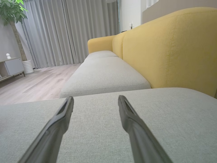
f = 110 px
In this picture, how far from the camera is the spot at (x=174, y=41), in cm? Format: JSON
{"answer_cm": 54.3}

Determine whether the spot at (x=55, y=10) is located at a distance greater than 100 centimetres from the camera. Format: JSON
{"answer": true}

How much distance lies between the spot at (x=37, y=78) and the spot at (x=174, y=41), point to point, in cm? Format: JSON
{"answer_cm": 258.0}

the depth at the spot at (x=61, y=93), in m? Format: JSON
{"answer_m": 0.642}

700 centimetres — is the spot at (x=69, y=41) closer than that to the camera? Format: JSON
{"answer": true}

